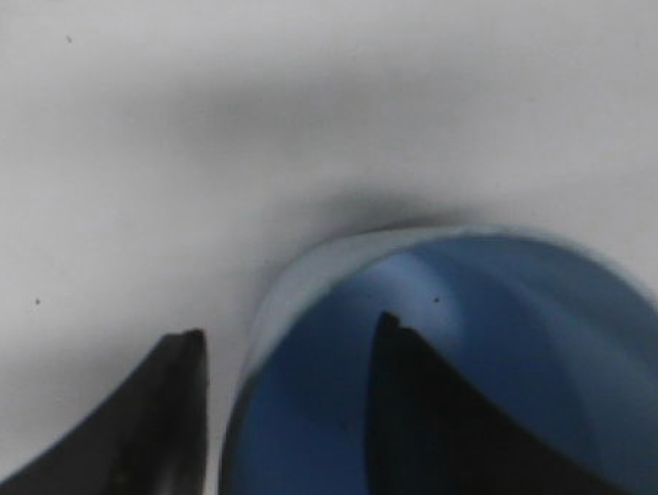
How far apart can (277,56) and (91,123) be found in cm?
4.8

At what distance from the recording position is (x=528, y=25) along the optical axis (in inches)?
7.27

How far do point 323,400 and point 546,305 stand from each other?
5.8cm

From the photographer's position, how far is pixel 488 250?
6.75 inches

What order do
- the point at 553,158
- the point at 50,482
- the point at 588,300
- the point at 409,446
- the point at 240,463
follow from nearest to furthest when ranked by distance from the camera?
the point at 50,482 → the point at 409,446 → the point at 240,463 → the point at 588,300 → the point at 553,158

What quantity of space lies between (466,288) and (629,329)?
0.037 m

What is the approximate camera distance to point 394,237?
0.152 metres

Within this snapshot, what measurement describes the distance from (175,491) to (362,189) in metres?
0.102

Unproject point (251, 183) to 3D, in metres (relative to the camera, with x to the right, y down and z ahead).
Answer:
(-0.019, -0.016, 0.177)

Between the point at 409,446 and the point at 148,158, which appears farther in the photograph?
the point at 148,158

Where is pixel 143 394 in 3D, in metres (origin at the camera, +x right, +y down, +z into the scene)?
(-0.024, 0.019, 0.094)

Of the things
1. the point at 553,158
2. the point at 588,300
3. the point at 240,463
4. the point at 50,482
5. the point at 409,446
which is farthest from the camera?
the point at 553,158

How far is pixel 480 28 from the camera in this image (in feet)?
0.599

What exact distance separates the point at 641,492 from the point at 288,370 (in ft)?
0.263

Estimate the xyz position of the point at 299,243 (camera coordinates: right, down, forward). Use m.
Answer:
(-0.007, -0.001, 0.181)

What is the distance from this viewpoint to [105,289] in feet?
0.572

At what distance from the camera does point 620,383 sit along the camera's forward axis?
0.521 feet

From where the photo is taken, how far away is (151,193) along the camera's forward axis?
6.83 inches

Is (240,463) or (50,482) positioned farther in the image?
(240,463)

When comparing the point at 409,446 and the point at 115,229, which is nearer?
the point at 409,446

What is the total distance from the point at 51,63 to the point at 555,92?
0.414 feet

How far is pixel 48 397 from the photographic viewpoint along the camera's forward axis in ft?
0.574

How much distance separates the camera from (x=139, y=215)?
174mm
